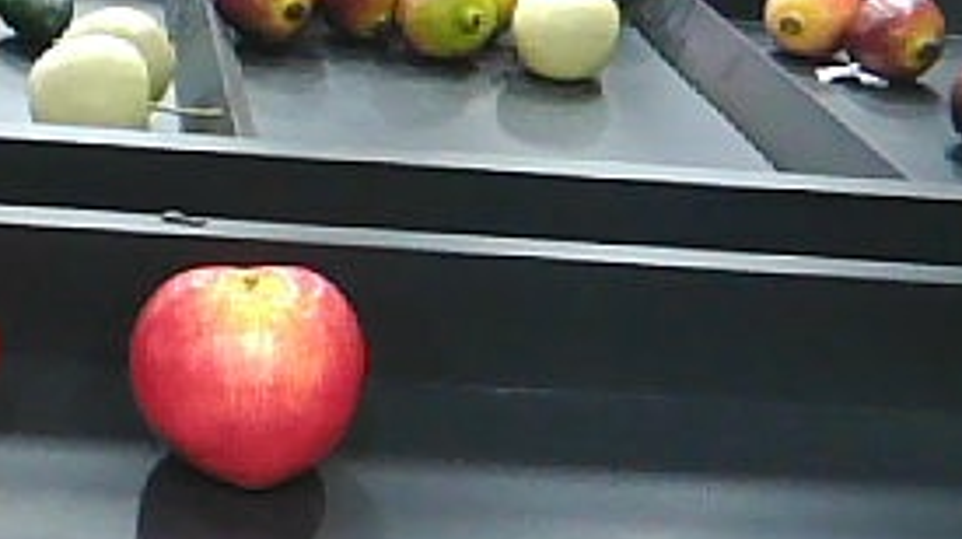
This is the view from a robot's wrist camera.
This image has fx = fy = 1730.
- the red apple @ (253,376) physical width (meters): 0.10
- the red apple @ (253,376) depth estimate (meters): 0.70
